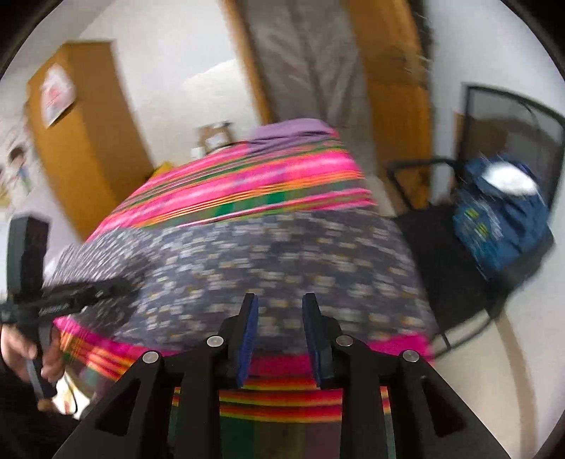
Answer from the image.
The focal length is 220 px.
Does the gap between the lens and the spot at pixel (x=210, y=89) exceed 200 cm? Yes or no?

no

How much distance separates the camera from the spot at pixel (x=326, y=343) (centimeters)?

Its depth is about 7.7 cm.

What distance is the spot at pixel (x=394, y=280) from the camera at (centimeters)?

Its depth is about 14.4 cm.

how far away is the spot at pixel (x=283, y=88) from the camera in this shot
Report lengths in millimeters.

That's 1373 mm.

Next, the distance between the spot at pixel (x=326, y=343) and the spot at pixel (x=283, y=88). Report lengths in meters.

It comes to 1.778 m.

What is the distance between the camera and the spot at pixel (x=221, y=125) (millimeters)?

That's 1268 mm.

